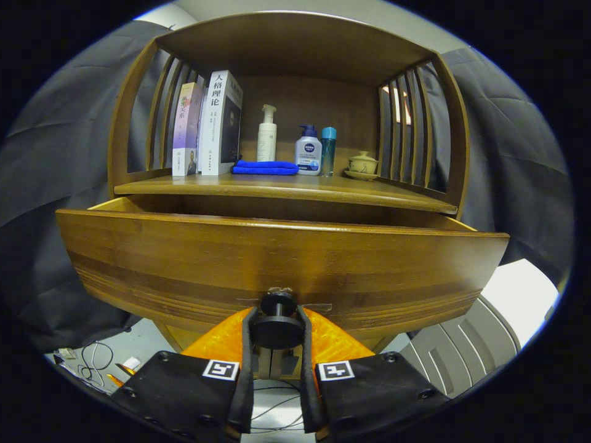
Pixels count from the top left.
farther from camera: the saucer at (361, 176) than the thicker white-and-black volume at (220, 123)? yes
I want to know how far the countertop at (277, 187) is from the camera. Around 23cm.
the folded blue cloth at (265, 167) further than 20cm from cam yes
The pale lilac paperback at (187, 129) is how far from the camera? 31cm.
Now find how far the thicker white-and-black volume at (220, 123) is from the pale lilac paperback at (187, 129). Somewhere around 7cm.
Along the viewing direction, how far away is the slim white pump bottle at (266, 134)? Depth: 42cm.
Work out whether the point at (156, 344) or the point at (235, 295) is the more distant one. The point at (156, 344) is deeper.
